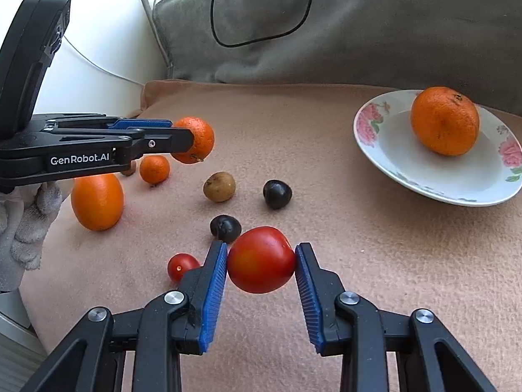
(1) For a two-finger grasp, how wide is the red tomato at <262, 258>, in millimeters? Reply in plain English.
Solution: Something like 30 millimetres.
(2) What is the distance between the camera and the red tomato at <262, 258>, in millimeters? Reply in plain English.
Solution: 106 millimetres, roughly.
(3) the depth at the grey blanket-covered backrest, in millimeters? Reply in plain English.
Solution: 215 millimetres from the camera.
